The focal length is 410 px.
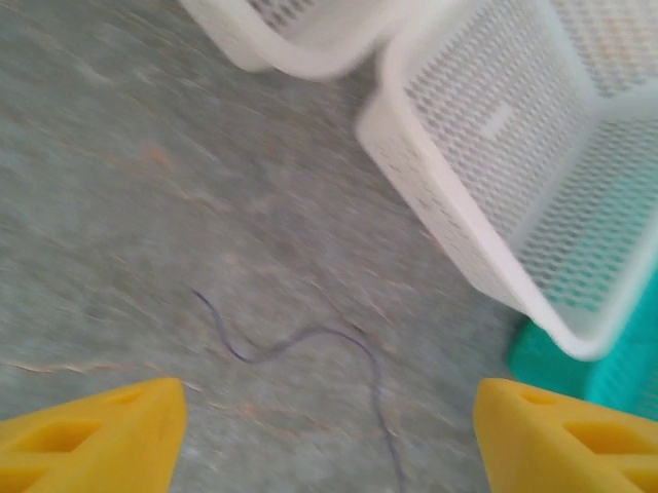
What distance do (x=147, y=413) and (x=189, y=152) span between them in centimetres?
21.5

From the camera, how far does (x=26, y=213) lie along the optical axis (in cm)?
22.4

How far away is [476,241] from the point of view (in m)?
0.239

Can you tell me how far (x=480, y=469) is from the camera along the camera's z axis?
377mm

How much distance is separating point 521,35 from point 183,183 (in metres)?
0.363

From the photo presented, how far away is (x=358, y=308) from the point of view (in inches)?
12.57

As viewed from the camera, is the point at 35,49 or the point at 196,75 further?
the point at 196,75

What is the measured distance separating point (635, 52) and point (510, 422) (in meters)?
0.488

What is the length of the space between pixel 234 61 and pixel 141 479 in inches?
10.17

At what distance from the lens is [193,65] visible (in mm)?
265

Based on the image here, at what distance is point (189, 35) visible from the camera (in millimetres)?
264

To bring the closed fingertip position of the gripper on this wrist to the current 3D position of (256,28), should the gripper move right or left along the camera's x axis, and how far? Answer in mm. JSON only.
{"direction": "left", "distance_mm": 31}

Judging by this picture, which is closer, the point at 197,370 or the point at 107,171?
the point at 107,171

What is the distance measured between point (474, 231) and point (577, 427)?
174mm

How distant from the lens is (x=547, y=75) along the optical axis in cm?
41.8

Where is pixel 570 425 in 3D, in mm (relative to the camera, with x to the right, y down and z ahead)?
(43, 31, 70)

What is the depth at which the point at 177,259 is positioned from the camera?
0.259 m

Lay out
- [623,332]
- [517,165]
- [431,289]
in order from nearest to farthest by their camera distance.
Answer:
[431,289]
[517,165]
[623,332]

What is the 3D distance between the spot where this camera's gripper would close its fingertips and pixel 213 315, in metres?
0.191

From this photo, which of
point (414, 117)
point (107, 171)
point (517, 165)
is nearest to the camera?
point (414, 117)

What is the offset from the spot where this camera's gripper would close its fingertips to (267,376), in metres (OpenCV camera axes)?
(-0.041, 0.057, 0.192)

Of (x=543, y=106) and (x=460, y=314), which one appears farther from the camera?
(x=543, y=106)

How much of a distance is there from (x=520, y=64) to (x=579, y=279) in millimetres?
222

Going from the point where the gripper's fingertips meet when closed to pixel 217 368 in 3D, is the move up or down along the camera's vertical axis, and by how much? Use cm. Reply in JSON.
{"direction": "down", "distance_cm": 4.6}

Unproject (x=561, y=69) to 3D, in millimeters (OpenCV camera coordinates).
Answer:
(255, -191, 429)

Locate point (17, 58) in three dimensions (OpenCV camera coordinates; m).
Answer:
(-0.171, -0.106, 0.223)

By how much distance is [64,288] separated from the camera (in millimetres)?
232
